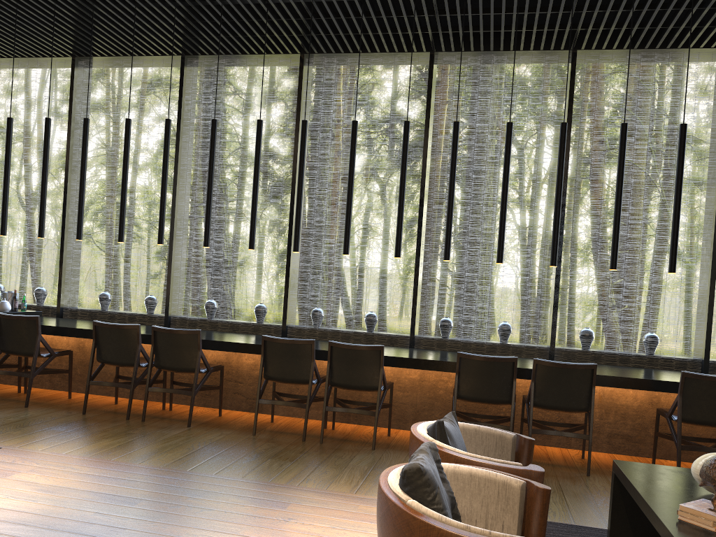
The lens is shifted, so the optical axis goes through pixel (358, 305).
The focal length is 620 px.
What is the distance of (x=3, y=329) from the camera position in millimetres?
5706

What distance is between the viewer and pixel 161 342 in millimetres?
5370

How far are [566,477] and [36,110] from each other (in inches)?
953

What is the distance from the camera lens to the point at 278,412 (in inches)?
234

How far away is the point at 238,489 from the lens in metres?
3.71

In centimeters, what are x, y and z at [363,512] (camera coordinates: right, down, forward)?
(3, 116, 347)

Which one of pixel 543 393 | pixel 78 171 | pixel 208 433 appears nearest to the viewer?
pixel 543 393

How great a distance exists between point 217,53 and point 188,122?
892mm

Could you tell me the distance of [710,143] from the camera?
6.53m

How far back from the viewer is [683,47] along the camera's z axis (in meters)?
6.27

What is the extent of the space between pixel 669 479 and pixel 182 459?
9.95ft

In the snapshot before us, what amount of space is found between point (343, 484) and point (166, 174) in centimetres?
381

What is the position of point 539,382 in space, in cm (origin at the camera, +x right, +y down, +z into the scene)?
(139, 59, 473)

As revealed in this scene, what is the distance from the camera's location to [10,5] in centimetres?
637

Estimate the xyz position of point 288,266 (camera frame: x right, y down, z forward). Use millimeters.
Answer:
(-807, -454, 7179)

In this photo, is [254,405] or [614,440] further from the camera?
[254,405]

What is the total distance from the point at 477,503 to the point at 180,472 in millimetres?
2287

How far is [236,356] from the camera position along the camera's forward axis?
19.8 ft

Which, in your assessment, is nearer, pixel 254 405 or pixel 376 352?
pixel 376 352

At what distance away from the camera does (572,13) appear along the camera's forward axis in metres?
5.42

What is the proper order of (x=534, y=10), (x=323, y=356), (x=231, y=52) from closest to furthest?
(x=323, y=356) < (x=534, y=10) < (x=231, y=52)

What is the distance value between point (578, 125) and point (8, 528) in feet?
20.2

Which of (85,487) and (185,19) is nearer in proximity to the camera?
(85,487)
